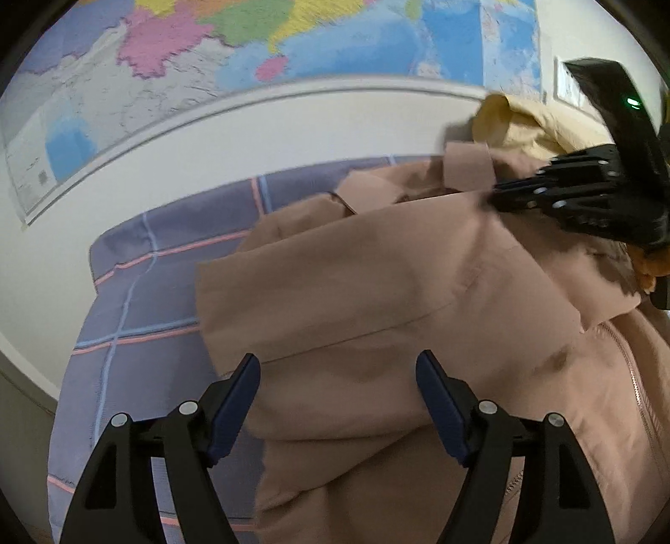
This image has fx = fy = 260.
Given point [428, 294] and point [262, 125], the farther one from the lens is point [262, 125].
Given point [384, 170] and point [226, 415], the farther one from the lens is point [384, 170].
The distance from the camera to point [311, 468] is 10 cm.
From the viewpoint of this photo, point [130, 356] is 16 cm away.
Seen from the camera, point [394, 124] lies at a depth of 28 cm.
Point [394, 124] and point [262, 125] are 15 cm apart.
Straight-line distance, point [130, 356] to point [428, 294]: 23 cm.
